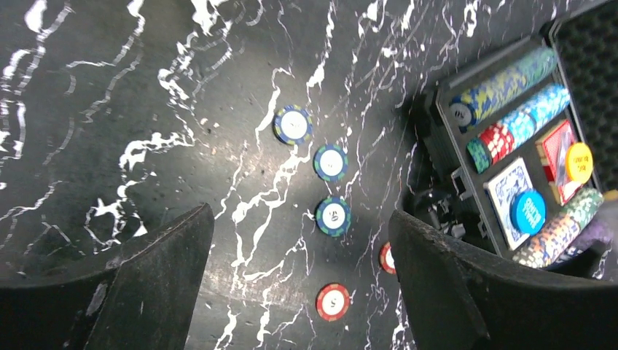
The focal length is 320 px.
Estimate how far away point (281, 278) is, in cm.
32.1
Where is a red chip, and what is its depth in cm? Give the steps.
Pixel: (333, 302)
Edges: (321, 316), (344, 287)
Apparent span = √((344 - 321)² + (316 - 287)²) = 37 px
Real span ≈ 3.9 cm
Depth = focal length × real span / apparent span = 320 × 3.9 / 37 = 33.7 cm
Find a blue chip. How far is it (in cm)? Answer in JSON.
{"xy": [333, 216], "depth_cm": 33.6}
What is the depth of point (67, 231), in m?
0.25
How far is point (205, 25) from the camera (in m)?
0.29
